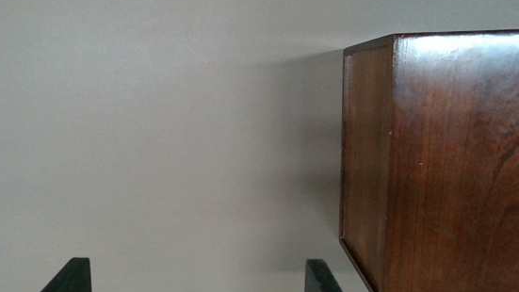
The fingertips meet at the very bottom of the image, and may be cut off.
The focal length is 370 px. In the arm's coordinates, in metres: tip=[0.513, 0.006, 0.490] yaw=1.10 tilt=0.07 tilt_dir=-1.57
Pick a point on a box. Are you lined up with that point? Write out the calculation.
Box: at (429, 228)
Spot straight below the gripper: (233, 141)
Gap right in the image ≈ 0.243 m
Gap up in the image ≈ -0.084 m
Image right, in the arm's axes = (cos(yaw), sin(yaw)) = (cos(1.10), sin(1.10)) = (0.454, 0.891)
Image up, in the arm's axes = (-sin(yaw), cos(yaw)) = (-0.891, 0.454)
Move = gap right × image right + gap up × image up = 0.243 × (0.454, 0.891) + (-0.084) × (-0.891, 0.454) = (0.185, 0.178) m
New position = tip + move = (0.513, 0.006) + (0.185, 0.178) = (0.698, 0.184) m
Length of the move = √(0.185² + 0.178²) = 0.257 m
Lined up (within 0.02 m)? 0.257 ≥ 0.02, so no
